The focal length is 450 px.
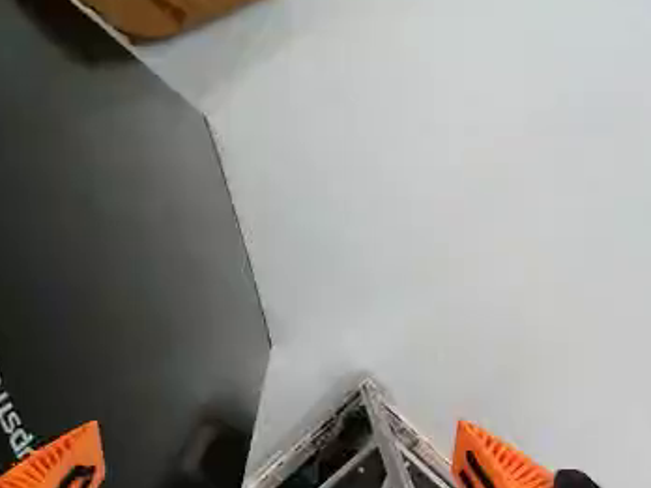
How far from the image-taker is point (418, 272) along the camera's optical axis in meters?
0.921

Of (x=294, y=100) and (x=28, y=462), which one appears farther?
(x=294, y=100)

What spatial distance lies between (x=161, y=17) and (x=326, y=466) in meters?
0.864

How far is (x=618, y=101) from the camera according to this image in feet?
3.068

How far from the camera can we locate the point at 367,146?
0.908 meters

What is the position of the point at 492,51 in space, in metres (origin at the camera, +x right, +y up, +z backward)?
(0.290, 0.330, -0.914)

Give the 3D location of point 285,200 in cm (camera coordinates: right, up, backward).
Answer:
(-7.9, 7.9, -89.9)

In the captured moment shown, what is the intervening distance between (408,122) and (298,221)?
0.268 m

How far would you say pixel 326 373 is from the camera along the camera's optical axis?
0.919 m

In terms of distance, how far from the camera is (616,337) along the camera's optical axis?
3.163ft

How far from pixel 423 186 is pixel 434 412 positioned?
0.463 m

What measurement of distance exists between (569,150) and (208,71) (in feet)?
2.240

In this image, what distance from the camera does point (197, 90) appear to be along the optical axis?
2.917 feet

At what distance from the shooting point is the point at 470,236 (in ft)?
3.048

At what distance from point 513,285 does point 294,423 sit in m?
0.528

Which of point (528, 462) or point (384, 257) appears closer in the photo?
point (528, 462)

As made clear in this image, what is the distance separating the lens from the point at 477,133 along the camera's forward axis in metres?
0.921

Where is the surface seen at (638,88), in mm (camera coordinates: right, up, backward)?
(556, 267, -935)

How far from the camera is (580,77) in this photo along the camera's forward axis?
927mm

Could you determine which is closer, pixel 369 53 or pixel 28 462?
pixel 28 462

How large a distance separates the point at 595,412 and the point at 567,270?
32.0cm
